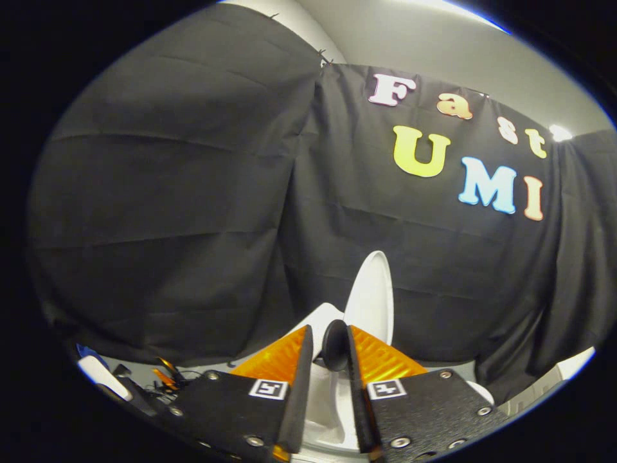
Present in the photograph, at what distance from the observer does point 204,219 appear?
66.0cm

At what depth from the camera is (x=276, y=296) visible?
0.996 m

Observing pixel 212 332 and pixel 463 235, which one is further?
pixel 463 235

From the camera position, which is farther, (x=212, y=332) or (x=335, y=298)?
(x=335, y=298)

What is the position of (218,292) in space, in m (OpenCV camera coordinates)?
(-0.351, 0.259, 0.728)

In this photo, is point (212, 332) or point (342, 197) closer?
point (212, 332)

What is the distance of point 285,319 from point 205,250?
2.037ft

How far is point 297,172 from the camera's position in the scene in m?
0.973

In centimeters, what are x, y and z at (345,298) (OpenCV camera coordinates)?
(17.7, 38.1, 98.0)

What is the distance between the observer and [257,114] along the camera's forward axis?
0.723 metres

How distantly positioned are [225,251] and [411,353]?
1.121 meters

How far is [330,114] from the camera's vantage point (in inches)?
37.41

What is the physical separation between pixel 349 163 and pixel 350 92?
1.838 ft

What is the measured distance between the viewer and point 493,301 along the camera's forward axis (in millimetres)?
755

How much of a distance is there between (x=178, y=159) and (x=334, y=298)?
3.120 ft

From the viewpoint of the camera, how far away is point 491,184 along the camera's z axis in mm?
793

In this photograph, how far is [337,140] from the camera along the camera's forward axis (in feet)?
3.133

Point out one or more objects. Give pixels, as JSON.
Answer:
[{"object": "dark round knob", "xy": [335, 345]}, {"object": "white toilet lid", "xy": [371, 292]}]
